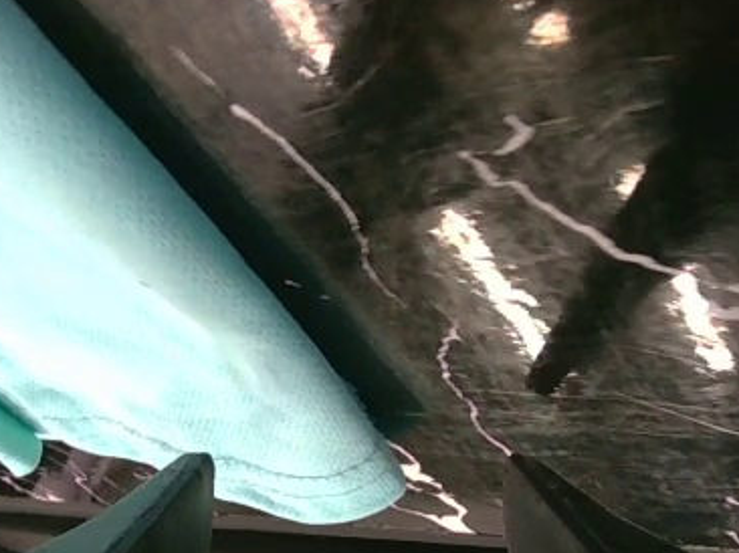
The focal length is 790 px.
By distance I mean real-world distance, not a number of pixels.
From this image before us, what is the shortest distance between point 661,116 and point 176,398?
0.390 feet

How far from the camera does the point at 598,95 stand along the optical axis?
8.9 centimetres

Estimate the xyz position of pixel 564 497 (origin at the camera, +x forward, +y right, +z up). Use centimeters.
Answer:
(11.6, 2.9, -3.3)

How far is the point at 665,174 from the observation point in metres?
0.095

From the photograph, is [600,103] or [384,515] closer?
[600,103]

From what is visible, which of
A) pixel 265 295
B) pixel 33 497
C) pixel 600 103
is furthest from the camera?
pixel 33 497

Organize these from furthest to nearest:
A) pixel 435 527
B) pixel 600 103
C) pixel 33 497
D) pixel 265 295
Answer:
pixel 33 497, pixel 435 527, pixel 265 295, pixel 600 103

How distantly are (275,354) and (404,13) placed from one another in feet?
0.232

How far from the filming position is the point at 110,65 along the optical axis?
0.110 metres

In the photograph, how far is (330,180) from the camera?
0.375 ft

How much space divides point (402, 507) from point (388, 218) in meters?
0.118

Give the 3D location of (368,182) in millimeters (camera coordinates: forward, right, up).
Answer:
(112, 0, 13)

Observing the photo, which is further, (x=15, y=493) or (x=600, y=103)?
(x=15, y=493)

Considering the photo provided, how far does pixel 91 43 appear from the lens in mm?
108

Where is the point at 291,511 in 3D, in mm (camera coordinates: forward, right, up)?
(172, -17, -53)

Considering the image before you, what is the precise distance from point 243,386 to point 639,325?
7.4 centimetres

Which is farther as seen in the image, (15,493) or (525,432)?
(15,493)

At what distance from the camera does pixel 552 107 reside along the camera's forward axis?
9.3cm

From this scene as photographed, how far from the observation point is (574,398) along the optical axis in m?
0.139

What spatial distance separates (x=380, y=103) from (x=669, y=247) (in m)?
0.041

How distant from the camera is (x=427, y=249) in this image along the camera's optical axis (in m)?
0.120

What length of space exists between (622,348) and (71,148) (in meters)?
0.088

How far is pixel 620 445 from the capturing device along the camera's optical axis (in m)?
0.147
